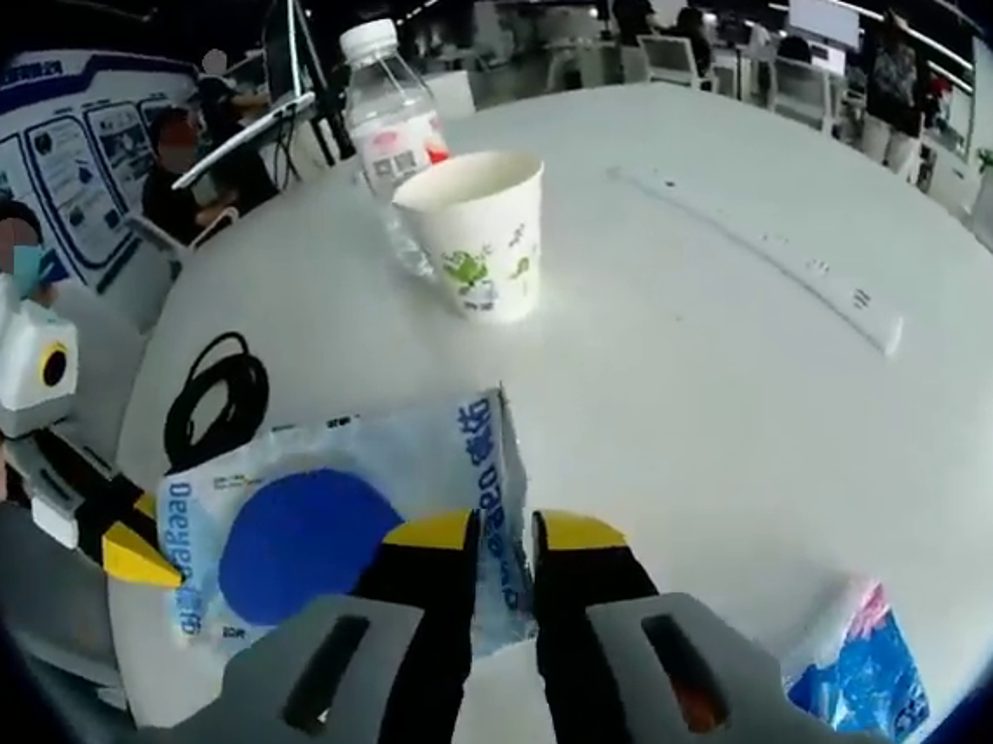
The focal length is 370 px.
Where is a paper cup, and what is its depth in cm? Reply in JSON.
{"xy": [474, 237], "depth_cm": 16.0}
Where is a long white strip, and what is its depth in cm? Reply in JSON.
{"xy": [786, 272], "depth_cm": 19.2}
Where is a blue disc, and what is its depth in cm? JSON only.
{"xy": [298, 544], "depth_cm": 12.5}
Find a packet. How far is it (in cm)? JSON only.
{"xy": [441, 464], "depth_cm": 14.8}
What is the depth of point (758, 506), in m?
0.112
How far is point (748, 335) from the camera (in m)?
0.168
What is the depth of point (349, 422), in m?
0.165
